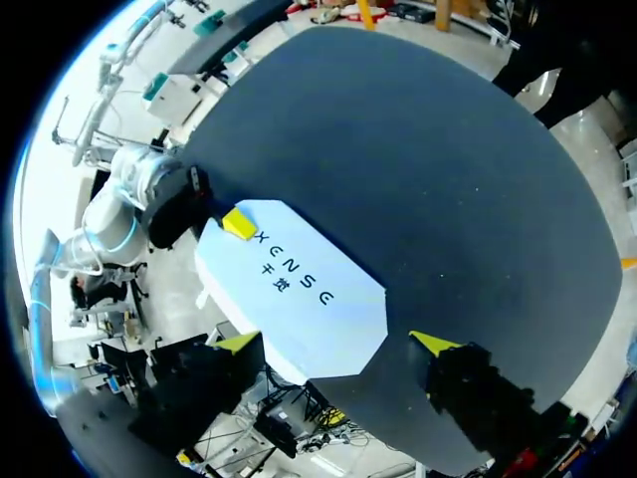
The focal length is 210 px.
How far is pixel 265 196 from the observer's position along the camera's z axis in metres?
0.355

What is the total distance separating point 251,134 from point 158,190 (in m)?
0.248

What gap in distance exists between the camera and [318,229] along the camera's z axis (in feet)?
1.057

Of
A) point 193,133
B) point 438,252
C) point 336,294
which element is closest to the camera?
point 336,294

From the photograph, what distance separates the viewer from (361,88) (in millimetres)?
308

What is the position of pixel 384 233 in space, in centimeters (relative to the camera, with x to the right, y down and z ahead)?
(7.4, -3.1, 29.3)

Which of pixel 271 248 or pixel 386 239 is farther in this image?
pixel 386 239

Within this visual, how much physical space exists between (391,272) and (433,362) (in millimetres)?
225

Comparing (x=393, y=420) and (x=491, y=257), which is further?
(x=393, y=420)

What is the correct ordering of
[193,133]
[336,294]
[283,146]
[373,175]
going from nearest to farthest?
[336,294]
[373,175]
[283,146]
[193,133]

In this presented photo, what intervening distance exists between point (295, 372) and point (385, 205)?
247mm

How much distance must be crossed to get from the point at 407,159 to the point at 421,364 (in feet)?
0.966

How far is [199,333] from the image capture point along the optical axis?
1.448m

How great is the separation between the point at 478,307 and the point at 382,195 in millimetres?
222

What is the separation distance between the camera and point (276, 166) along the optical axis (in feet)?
1.152

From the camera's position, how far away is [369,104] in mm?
303

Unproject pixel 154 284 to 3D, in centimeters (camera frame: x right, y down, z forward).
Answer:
(-202.6, 33.0, 171.3)

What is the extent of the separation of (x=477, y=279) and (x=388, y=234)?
151 mm

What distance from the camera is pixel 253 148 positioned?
37.1 centimetres

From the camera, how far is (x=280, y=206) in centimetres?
30.8

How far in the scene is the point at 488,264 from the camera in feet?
0.804

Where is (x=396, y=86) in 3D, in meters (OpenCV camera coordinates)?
(0.122, -0.323, 0.287)

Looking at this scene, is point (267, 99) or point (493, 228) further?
point (267, 99)
